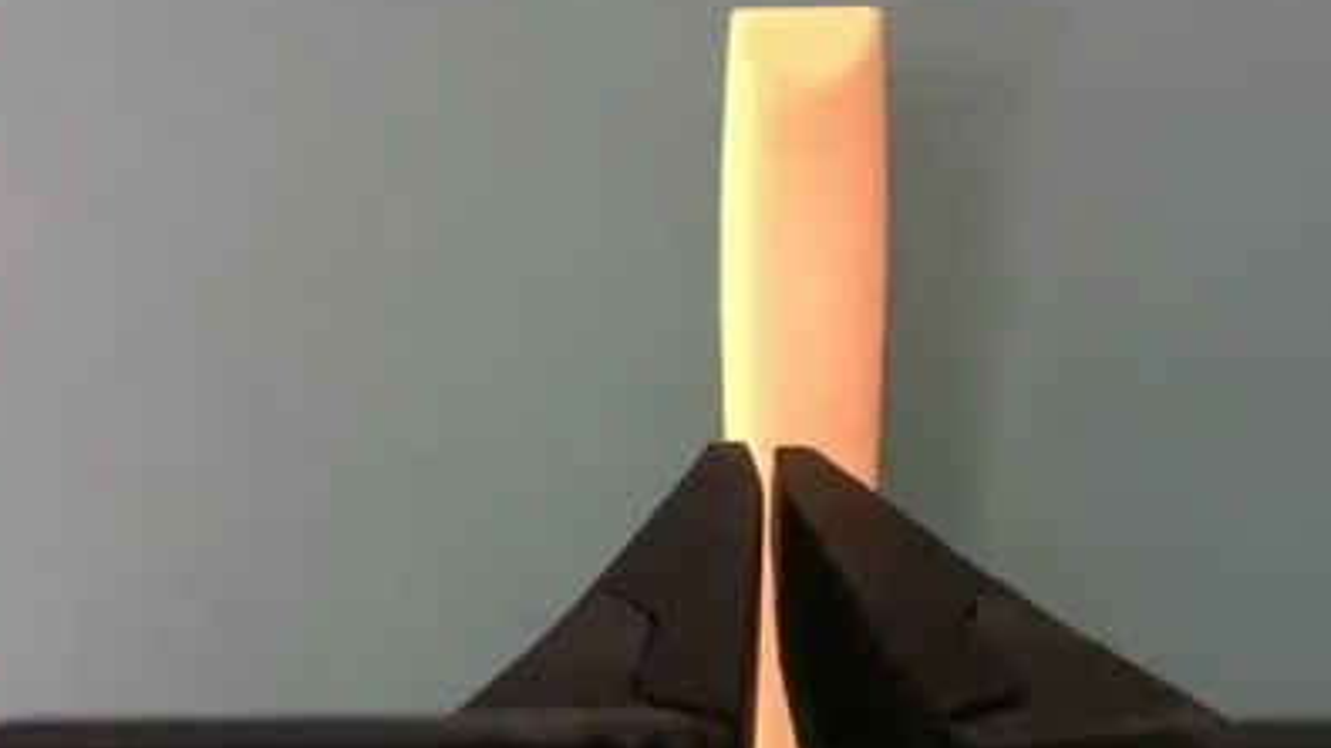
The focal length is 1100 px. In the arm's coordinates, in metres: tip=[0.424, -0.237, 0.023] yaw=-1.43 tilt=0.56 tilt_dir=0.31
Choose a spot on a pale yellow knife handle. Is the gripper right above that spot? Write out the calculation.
Pale yellow knife handle: pixel (807, 52)
Going straight down, the gripper lands at: (768, 496)
Offset right in the picture ≈ 0.006 m
Offset up in the picture ≈ 0.050 m
Picture right, in the arm's axes = (cos(yaw), sin(yaw)) = (cos(-1.43), sin(-1.43)) = (0.140, -0.990)
Picture up, in the arm's axes = (-sin(yaw), cos(yaw)) = (0.990, 0.140)
Move = offset right × picture right + offset up × picture up = 0.006 × (0.140, -0.990) + 0.050 × (0.990, 0.140) = (0.050, 0.001) m
Goal = tip + move = (0.424, -0.237) + (0.050, 0.001) = (0.474, -0.236) m
Distance to move = √(0.050² + 0.001²) = 0.050 m
Lined up (within 0.02 m)? 0.050 ≥ 0.02, so no
